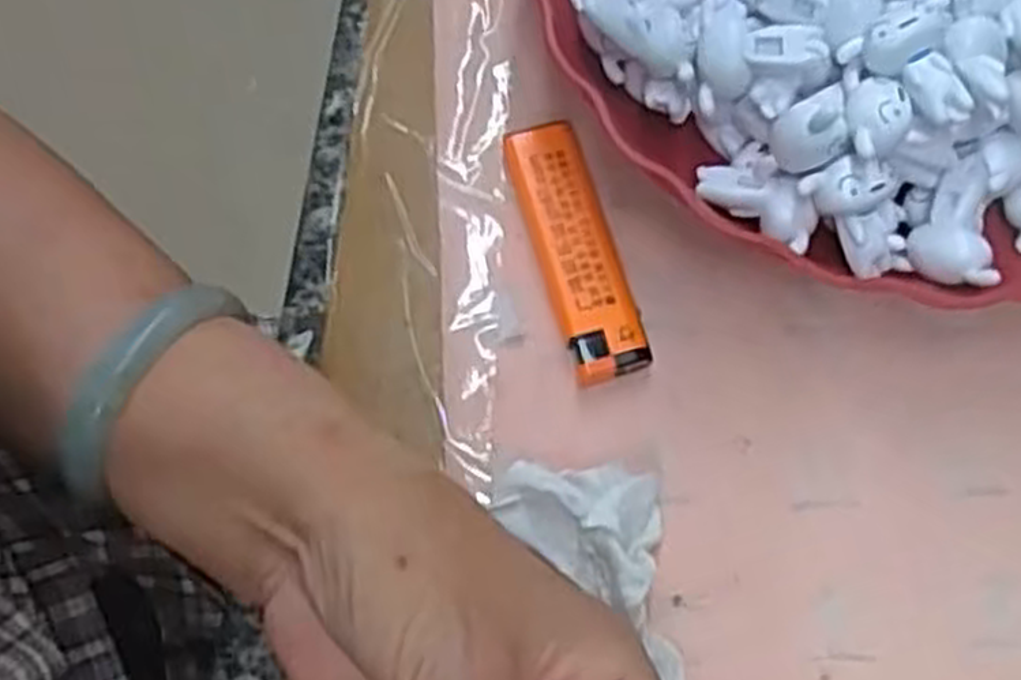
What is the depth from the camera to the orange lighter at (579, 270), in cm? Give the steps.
Edges: (534, 126), (617, 377)
Physical size across the line of sight ≈ 8.0 cm
Size in pixels = √((617 - 534)² + (377 - 126)²) = 264 px
Focal length ≈ 1080 px
Depth = focal length · physical size / size in pixels = 1080 · 8.0 / 264 = 32.7 cm
